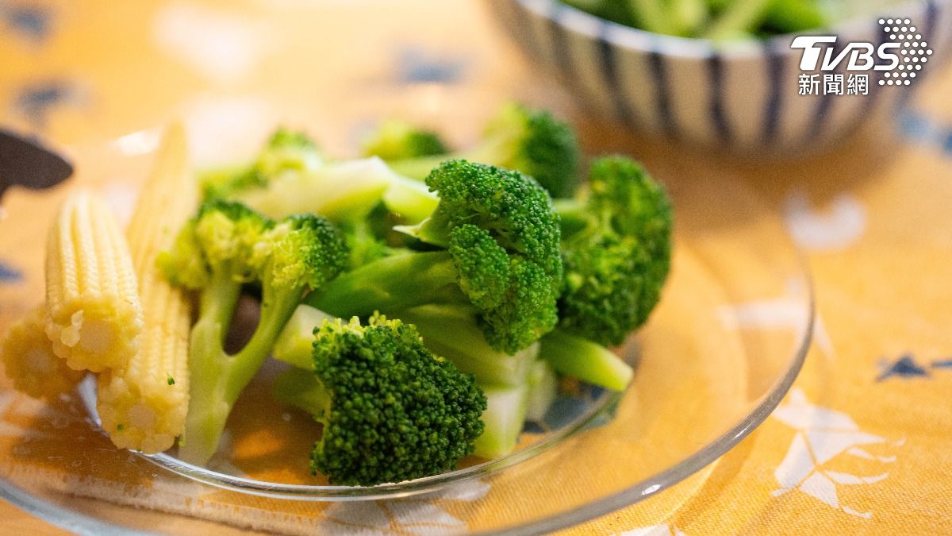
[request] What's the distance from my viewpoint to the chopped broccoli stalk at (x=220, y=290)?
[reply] ~286 millimetres
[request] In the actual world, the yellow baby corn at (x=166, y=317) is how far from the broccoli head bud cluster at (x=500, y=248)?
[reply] ~75 millimetres
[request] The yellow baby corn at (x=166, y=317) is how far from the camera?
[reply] ~275 millimetres
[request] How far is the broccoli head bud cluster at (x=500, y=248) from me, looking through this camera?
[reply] ~261 millimetres
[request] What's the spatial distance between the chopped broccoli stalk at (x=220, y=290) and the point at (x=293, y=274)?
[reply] ~25 millimetres
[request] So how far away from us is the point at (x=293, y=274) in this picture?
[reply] ~270 millimetres
